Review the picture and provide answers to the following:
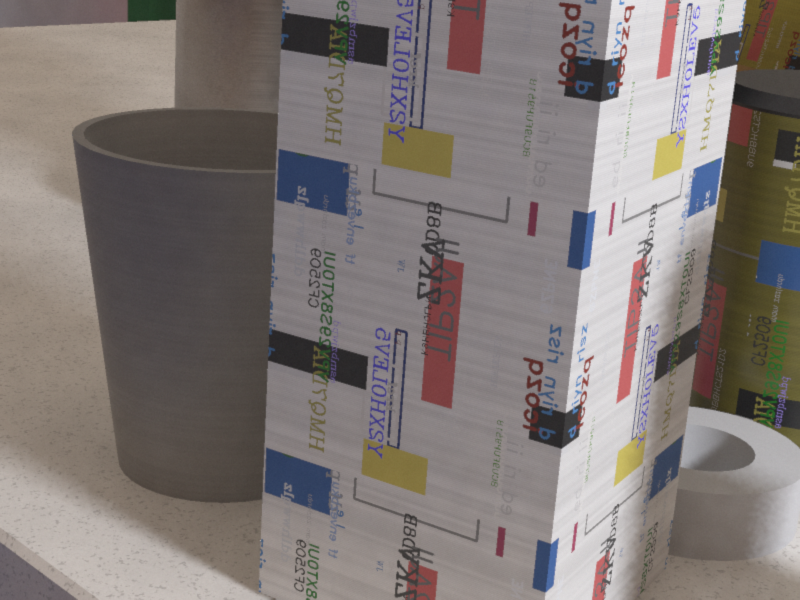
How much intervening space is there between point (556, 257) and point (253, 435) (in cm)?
12.9

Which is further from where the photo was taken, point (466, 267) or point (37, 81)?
point (37, 81)

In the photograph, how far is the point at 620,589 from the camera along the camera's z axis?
332 millimetres

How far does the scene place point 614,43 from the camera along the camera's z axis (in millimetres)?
259

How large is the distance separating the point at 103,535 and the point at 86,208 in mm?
84

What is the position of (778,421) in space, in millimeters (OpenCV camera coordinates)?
(113, 36, 421)

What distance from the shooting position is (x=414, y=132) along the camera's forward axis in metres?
0.282

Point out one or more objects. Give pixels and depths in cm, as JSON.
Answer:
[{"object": "cup", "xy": [183, 290], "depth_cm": 35.2}]

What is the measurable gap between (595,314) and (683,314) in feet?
0.176

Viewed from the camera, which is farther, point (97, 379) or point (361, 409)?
point (97, 379)

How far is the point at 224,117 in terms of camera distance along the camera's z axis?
41.3 centimetres

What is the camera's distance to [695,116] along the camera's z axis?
0.998ft

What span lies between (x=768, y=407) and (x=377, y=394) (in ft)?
0.543

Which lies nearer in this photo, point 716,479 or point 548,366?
point 548,366

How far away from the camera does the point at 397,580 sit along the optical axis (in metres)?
0.311

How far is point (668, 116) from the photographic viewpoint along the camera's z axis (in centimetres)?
29.0

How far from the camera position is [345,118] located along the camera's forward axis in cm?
29.0

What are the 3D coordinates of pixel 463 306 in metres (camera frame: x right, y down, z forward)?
(0.013, 0.001, 0.285)
